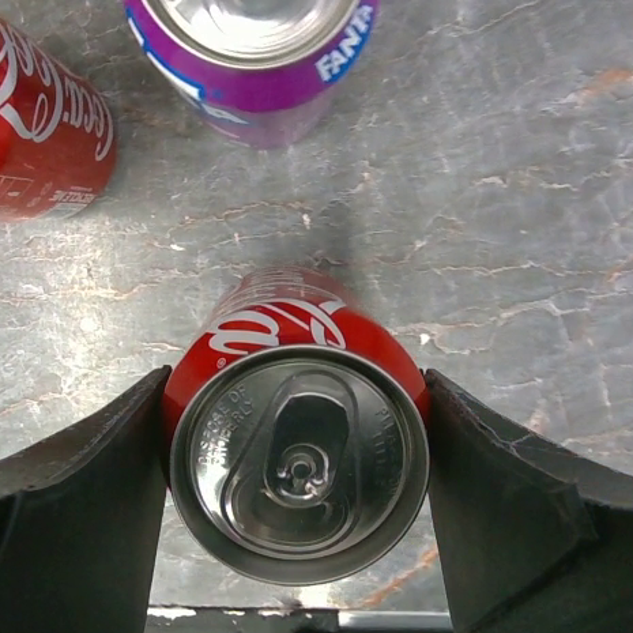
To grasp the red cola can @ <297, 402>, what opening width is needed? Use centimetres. about 6.3 cm
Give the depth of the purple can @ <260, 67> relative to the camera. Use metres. about 0.121 m
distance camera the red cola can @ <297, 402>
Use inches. about 4.2 in
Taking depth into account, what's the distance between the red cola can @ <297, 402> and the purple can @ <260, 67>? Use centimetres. about 7.6 cm
